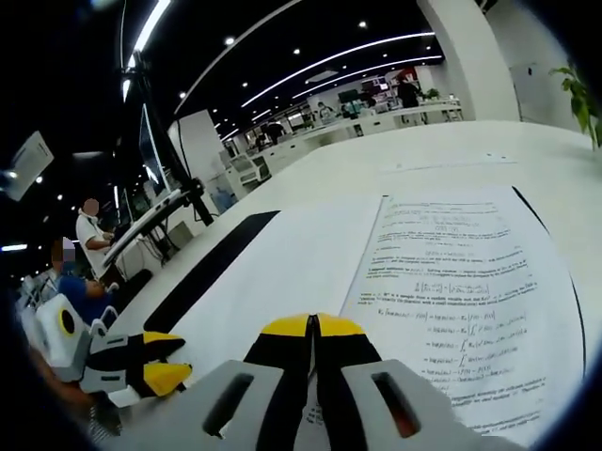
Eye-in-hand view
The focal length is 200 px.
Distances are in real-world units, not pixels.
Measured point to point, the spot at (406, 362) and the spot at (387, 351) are 0.018 m apart.
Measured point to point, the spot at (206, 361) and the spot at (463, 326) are 0.236 m apart.
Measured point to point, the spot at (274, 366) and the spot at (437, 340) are 0.123 m apart.
